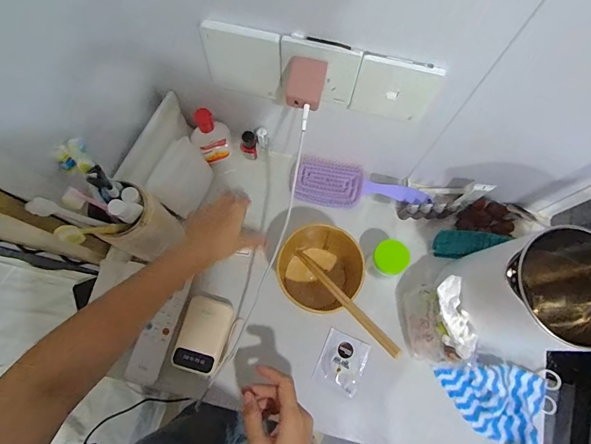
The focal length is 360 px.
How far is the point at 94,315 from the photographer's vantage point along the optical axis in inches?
14.31

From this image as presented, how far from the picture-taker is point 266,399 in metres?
0.432

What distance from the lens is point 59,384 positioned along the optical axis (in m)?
0.325

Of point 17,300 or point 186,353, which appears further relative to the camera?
point 17,300

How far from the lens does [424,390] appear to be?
518 millimetres

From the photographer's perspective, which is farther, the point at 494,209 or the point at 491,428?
the point at 494,209

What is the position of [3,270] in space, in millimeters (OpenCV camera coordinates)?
(-752, 125, 927)

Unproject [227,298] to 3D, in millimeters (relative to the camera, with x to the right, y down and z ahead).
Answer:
(-104, 117, 549)

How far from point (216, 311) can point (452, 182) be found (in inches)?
16.66

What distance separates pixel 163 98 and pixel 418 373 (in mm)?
538

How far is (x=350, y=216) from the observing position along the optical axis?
1.988 feet

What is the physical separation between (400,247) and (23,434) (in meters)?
0.452

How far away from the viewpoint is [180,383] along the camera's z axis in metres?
0.512

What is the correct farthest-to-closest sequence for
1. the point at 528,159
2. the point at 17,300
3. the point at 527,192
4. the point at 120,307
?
the point at 17,300 → the point at 527,192 → the point at 528,159 → the point at 120,307

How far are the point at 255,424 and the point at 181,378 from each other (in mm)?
176

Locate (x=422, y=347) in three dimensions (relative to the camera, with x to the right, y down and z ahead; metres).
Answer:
(0.172, 0.169, 0.488)

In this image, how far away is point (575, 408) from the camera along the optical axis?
3.861 ft

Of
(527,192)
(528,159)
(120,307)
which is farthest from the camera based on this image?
(527,192)

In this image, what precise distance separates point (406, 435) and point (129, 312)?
40.8 cm

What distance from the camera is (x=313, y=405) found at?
506mm

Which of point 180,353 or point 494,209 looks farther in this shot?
point 494,209

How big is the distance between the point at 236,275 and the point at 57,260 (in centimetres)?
67.0

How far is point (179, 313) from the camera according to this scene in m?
0.530
